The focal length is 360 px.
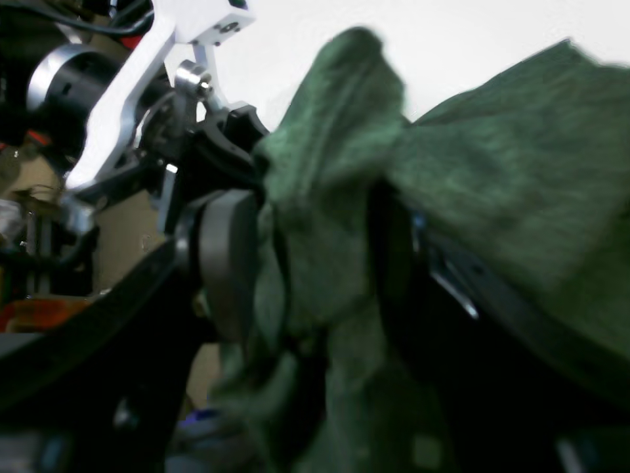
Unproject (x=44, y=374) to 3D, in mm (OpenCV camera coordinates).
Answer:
(-39, 20, 53)

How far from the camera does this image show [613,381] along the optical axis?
47 millimetres

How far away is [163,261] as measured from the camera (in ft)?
0.271

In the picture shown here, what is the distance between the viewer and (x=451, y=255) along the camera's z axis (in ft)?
0.252

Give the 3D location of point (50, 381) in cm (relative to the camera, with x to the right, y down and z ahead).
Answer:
(-3.7, 2.0, 5.1)

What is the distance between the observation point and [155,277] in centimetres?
7.7

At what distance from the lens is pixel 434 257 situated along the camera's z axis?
0.257ft

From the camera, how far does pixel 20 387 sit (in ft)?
0.164

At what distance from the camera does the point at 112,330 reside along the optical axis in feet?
0.209

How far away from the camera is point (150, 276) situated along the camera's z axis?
77 millimetres

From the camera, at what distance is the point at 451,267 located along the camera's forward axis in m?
0.074

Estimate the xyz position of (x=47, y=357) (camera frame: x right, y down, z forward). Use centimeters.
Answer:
(-4.1, 1.8, 5.6)
